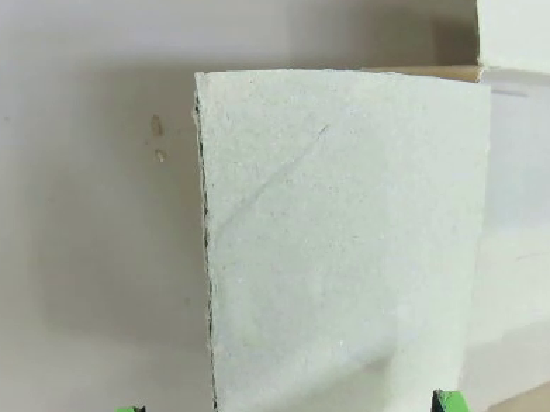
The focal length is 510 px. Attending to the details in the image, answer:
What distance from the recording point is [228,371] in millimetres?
147

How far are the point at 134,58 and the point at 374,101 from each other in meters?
0.13

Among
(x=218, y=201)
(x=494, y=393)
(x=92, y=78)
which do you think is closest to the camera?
(x=218, y=201)

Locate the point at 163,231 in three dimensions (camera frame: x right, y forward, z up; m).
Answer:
(-0.055, 0.249, -0.012)

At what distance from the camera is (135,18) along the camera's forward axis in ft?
0.74

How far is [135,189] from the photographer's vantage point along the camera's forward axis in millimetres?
240

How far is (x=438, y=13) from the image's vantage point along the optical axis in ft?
0.91

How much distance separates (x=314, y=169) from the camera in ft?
0.46

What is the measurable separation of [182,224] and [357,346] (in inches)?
4.73

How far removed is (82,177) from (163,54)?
0.231ft

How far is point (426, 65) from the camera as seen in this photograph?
28.1cm

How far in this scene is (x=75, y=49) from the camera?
0.22 metres

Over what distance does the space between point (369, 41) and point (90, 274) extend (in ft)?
0.62

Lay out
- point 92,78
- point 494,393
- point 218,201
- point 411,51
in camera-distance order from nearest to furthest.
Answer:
point 218,201, point 92,78, point 411,51, point 494,393

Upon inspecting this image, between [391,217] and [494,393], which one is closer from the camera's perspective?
[391,217]

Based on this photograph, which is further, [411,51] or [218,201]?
[411,51]

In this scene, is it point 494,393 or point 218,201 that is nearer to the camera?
point 218,201

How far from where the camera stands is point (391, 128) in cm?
14.8

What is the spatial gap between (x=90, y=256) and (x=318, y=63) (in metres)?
0.15

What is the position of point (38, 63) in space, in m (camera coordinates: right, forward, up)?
(-0.108, 0.213, 0.068)

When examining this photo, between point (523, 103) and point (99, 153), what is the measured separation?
263 millimetres

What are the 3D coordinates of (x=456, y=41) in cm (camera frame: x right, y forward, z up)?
(10.9, 28.5, 10.1)

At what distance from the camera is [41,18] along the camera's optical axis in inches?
8.23
